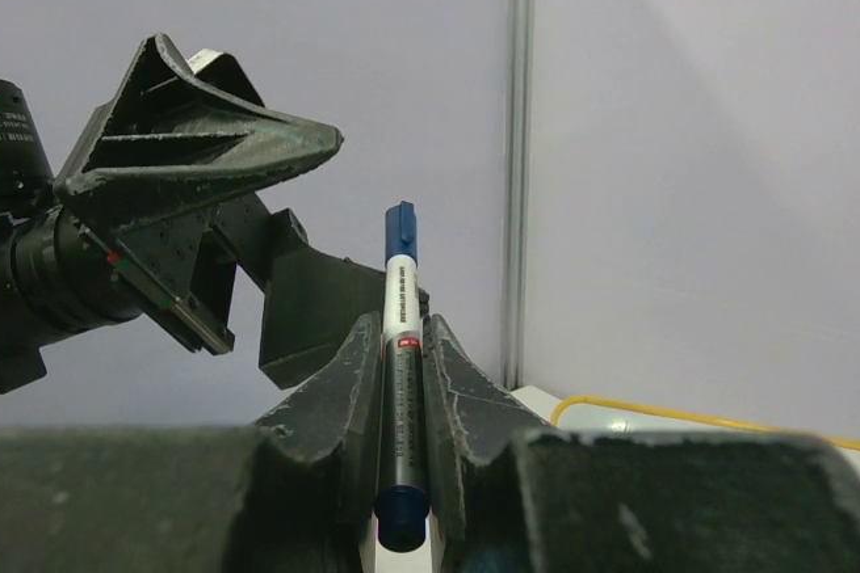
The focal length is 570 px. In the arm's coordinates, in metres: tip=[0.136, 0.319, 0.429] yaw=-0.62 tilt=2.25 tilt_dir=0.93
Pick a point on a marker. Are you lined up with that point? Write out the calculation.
Marker: pixel (402, 504)
Where the gripper would land, going straight down: (403, 328)
Offset right in the image ≈ 0.000 m
Offset up in the image ≈ -0.055 m
Image right, in the arm's axes = (cos(yaw), sin(yaw)) = (cos(-0.62), sin(-0.62)) = (0.814, -0.581)
Image up, in the arm's axes = (-sin(yaw), cos(yaw)) = (0.581, 0.814)
Move = offset right × image right + offset up × image up = 0.000 × (0.814, -0.581) + (-0.055) × (0.581, 0.814) = (-0.032, -0.045) m
New position = tip + move = (0.136, 0.319) + (-0.032, -0.045) = (0.104, 0.274) m
Length of the move = √((-0.032)² + (-0.045)²) = 0.055 m
Lined up (within 0.02 m)? 0.055 ≥ 0.02, so no
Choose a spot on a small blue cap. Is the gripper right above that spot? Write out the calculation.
Small blue cap: pixel (398, 215)
Where the gripper would land, going straight down: (403, 328)
Offset right in the image ≈ -0.001 m
Offset up in the image ≈ 0.065 m
Image right, in the arm's axes = (cos(yaw), sin(yaw)) = (cos(-0.62), sin(-0.62)) = (0.814, -0.581)
Image up, in the arm's axes = (-sin(yaw), cos(yaw)) = (0.581, 0.814)
Move = offset right × image right + offset up × image up = -0.001 × (0.814, -0.581) + 0.065 × (0.581, 0.814) = (0.037, 0.053) m
New position = tip + move = (0.136, 0.319) + (0.037, 0.053) = (0.173, 0.372) m
Length of the move = √(0.037² + 0.053²) = 0.065 m
Lined up (within 0.02 m)? 0.065 ≥ 0.02, so no
